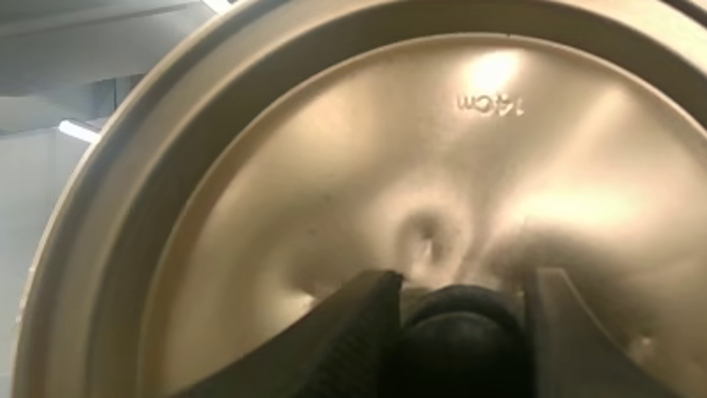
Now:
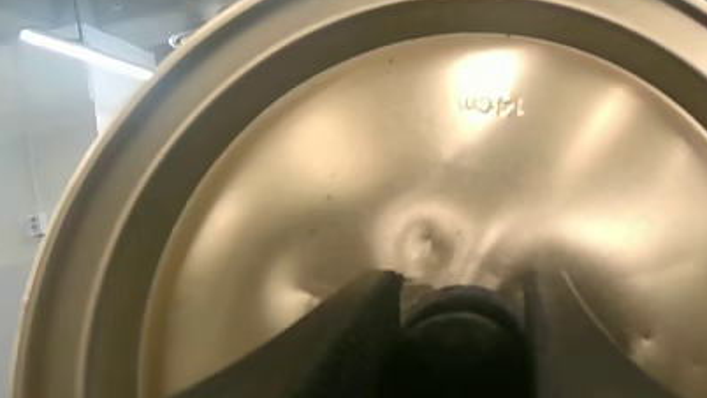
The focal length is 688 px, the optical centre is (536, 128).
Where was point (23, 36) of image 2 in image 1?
[62, 126]
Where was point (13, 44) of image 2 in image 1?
[50, 133]
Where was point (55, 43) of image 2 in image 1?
[90, 133]
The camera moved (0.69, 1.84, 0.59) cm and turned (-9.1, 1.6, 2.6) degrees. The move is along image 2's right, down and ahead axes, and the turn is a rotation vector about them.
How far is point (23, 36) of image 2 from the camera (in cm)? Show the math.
Match in image 1: (62, 126)
Lens distortion: too large to triangulate
Depth: about 306.4 cm
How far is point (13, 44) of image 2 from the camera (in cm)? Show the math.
Match in image 1: (50, 133)
Lens distortion: too large to triangulate
Depth: about 370.1 cm
